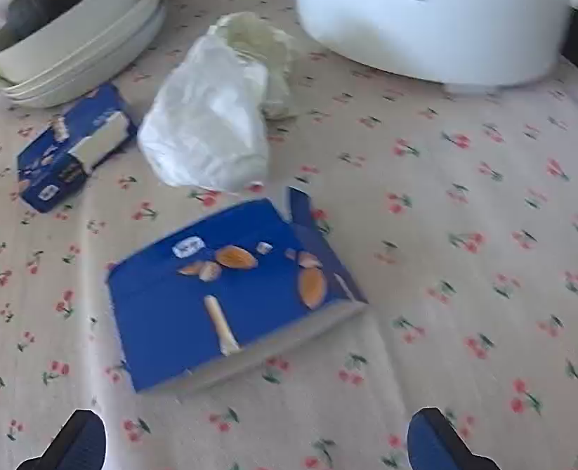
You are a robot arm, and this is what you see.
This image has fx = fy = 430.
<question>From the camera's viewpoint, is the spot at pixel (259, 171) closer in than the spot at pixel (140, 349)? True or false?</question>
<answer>False</answer>
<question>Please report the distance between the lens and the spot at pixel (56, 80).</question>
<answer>29.2 cm</answer>
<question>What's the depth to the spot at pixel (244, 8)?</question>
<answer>37.4 cm</answer>
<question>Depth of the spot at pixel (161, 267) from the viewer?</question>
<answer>19.0 cm</answer>
